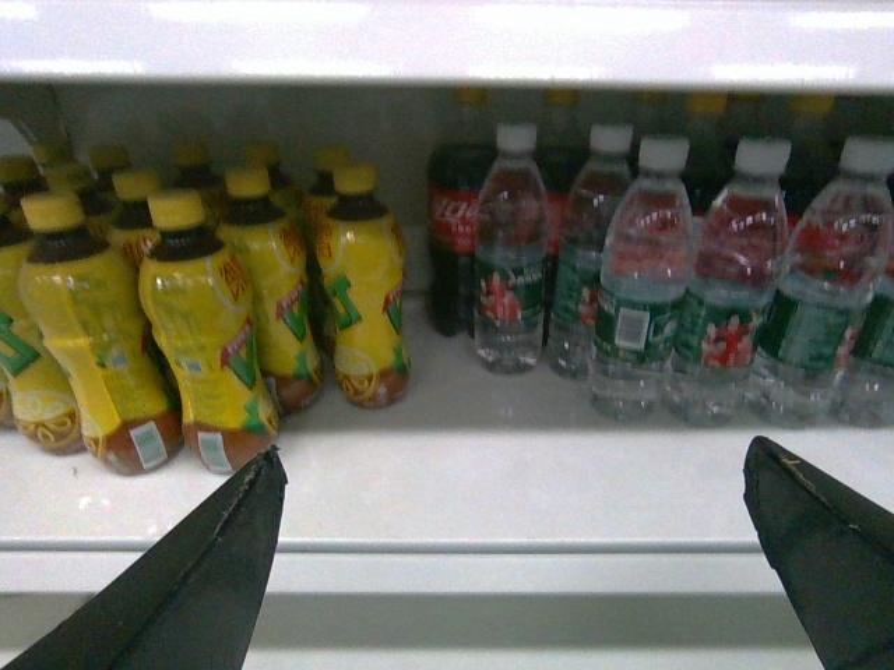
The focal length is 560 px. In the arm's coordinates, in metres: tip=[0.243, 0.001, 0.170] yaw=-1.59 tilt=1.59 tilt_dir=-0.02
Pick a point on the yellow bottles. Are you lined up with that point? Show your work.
Yellow bottles: at (211, 321)
Spot straight below the gripper: below the image
Error right in the image ≈ -0.162 m
Error up in the image ≈ 0.237 m
Image right, in the arm's axes = (cos(yaw), sin(yaw)) = (cos(-1.59), sin(-1.59)) = (-0.019, -1.000)
Image up, in the arm's axes = (-sin(yaw), cos(yaw)) = (1.000, -0.019)
Move = error right × image right + error up × image up = -0.162 × (-0.019, -1.000) + 0.237 × (1.000, -0.019) = (0.240, 0.157) m
Target = tip + move = (0.243, 0.001) + (0.240, 0.157) = (0.483, 0.158) m
Distance to move = √(0.240² + 0.157²) = 0.287 m
Lined up (within 0.02 m)? 0.287 ≥ 0.02, so no
